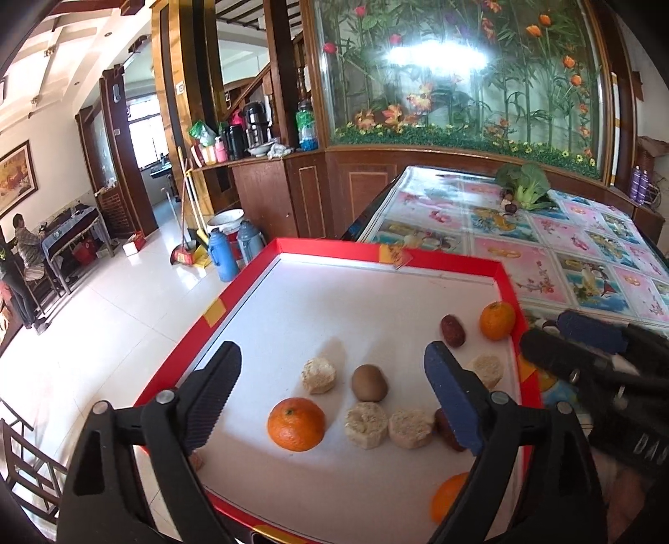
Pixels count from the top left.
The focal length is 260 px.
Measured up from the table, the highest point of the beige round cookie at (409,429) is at 1.2 inches.
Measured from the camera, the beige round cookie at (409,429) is 4.5 inches away.
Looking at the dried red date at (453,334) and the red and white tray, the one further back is the red and white tray.
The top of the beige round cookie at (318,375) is 1.0 inches above the table.
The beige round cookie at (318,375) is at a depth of 6.1 inches.
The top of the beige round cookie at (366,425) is 1.1 inches above the table.
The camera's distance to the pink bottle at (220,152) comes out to 54.5 inches.
